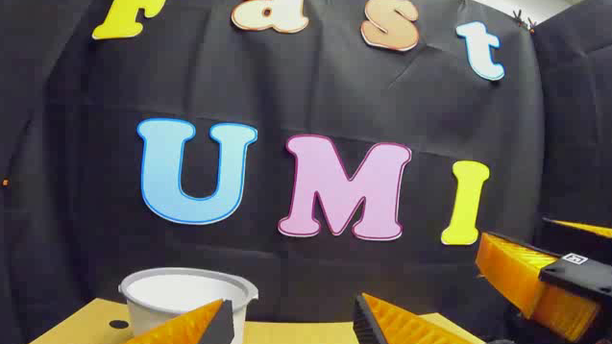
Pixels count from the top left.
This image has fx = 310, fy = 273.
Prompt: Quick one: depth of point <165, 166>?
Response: Maybe 75.7 cm.

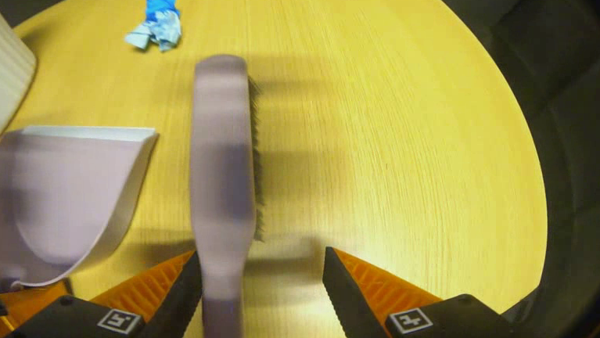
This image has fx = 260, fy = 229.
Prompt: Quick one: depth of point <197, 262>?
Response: Maybe 12.0 cm.

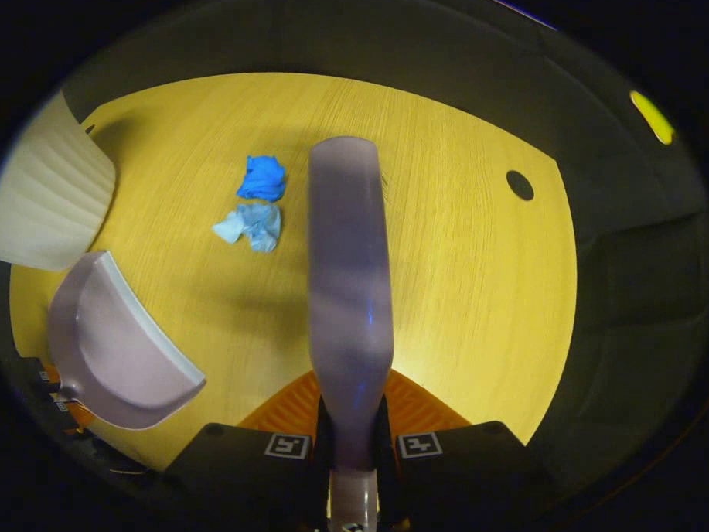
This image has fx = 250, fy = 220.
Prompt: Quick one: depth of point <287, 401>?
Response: Maybe 9.4 cm.

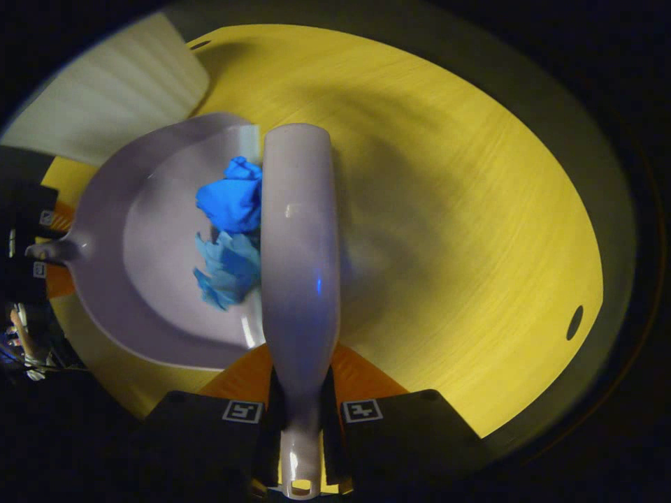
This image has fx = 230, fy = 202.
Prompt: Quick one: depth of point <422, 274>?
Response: Maybe 16.4 cm.

